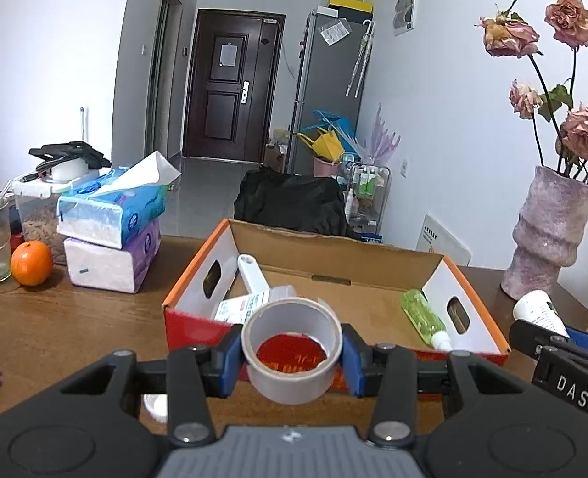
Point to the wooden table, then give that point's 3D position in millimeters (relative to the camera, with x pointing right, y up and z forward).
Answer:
(66, 323), at (-264, -95, 326)

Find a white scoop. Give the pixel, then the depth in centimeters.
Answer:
[251,272], 45.8 centimeters

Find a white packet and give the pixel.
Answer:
(245, 305)

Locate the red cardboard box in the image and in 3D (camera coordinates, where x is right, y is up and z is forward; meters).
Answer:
(198, 328), at (-0.082, -0.077, 0.280)

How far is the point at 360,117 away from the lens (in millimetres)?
2867

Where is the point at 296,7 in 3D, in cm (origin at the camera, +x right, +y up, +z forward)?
(3.2, 313.2, 388.9)

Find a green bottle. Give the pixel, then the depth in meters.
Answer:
(423, 317), 0.405 meters

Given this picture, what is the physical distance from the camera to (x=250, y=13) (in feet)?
12.827

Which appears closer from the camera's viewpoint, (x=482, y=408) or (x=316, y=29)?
(x=482, y=408)

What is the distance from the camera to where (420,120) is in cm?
169.8

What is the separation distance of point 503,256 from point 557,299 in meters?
0.436

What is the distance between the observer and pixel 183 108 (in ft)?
14.245

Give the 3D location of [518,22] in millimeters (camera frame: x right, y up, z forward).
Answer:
(256, 251, 272)

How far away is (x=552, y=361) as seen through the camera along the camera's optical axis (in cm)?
12.6

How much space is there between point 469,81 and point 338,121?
4.582ft

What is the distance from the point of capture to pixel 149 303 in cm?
39.5

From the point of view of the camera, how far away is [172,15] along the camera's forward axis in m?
3.275

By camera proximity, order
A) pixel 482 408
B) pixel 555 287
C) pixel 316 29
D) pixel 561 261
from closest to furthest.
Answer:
pixel 482 408, pixel 561 261, pixel 555 287, pixel 316 29

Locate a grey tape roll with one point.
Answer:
(284, 377)

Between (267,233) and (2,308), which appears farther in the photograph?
(267,233)

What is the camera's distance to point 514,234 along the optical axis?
53.5 cm

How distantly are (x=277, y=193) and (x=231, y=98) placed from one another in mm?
3412

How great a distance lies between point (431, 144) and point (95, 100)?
94.76 inches
